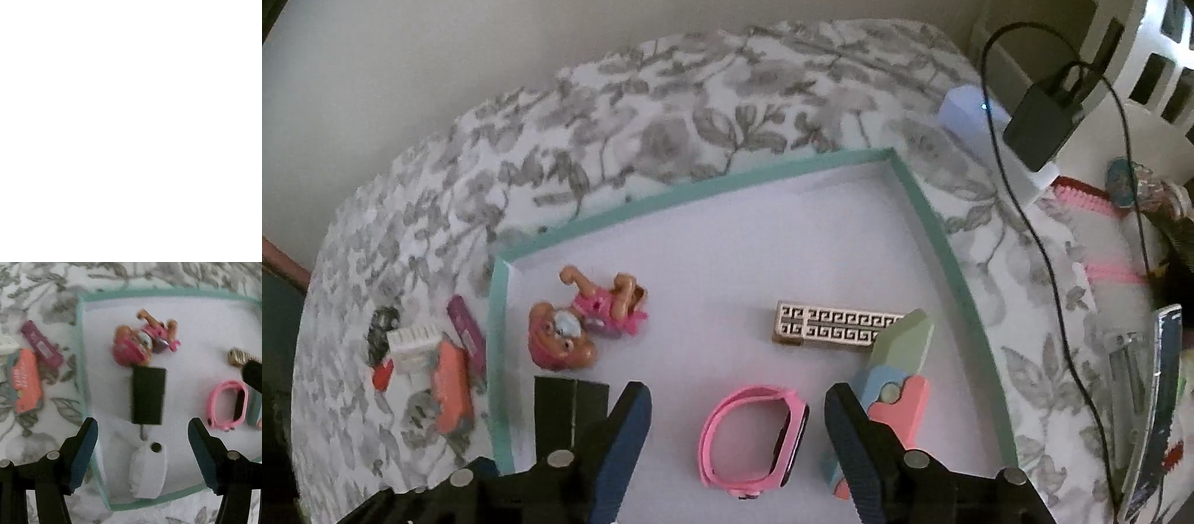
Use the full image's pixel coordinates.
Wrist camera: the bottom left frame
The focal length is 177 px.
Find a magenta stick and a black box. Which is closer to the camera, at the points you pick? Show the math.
Magenta stick: pixel (42, 347), depth ≈ 17.9 cm
Black box: pixel (148, 398), depth ≈ 14.9 cm
Compare the depths: 14.9 < 17.9
Closer: black box
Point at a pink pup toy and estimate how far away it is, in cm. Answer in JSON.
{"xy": [140, 345], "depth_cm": 16.7}
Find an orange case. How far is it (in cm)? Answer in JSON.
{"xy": [25, 381], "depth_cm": 15.6}
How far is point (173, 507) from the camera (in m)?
0.159
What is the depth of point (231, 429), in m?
0.178
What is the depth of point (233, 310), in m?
0.245
